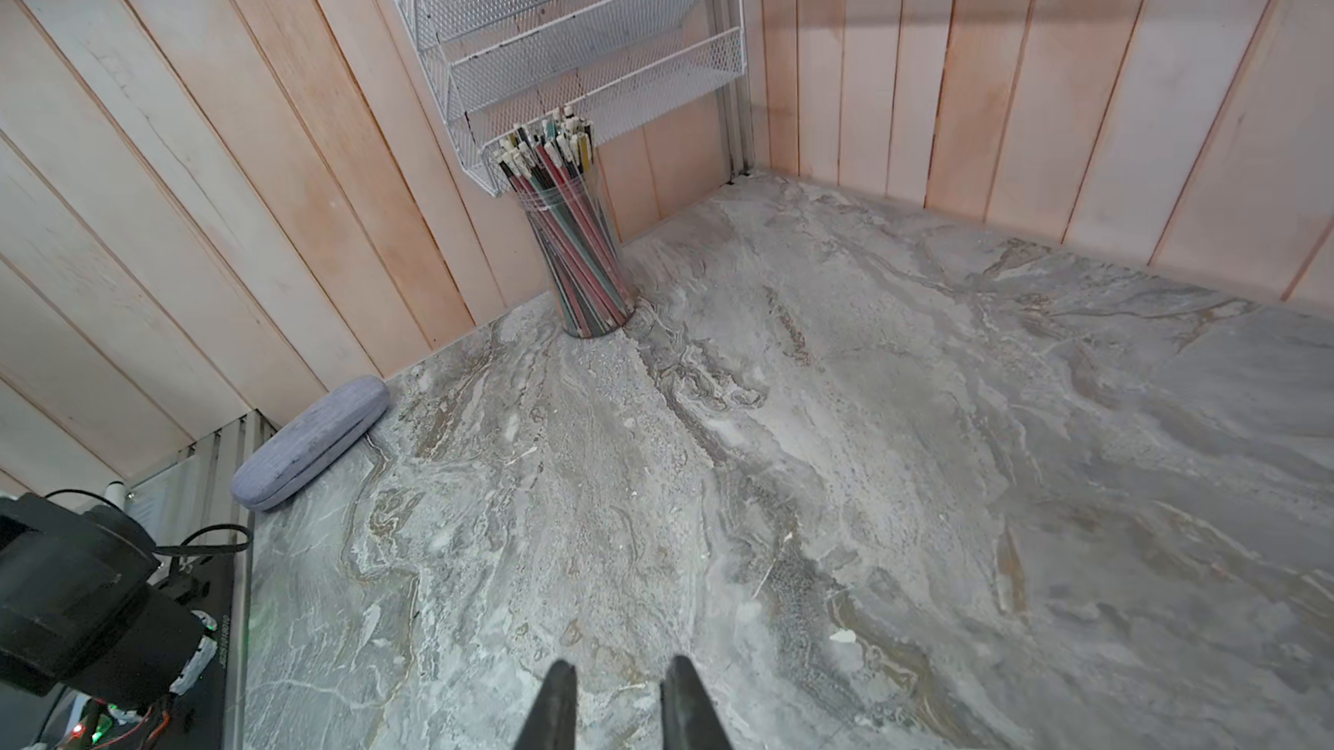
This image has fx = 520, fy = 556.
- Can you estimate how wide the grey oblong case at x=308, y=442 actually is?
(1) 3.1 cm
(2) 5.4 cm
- 2
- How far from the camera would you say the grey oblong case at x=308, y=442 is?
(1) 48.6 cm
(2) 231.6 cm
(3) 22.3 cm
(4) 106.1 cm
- 1
